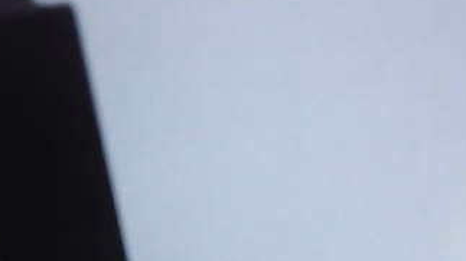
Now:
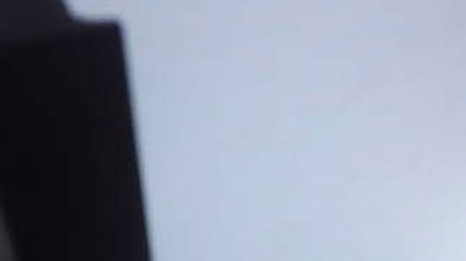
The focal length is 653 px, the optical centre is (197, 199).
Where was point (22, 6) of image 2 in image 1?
on the gripper
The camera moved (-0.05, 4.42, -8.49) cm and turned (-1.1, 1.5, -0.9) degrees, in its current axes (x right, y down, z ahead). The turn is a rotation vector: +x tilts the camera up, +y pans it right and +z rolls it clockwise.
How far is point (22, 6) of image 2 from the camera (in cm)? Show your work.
Match in image 1: it moves with the camera, so can't triangulate
Depth ≈ 5.9 cm
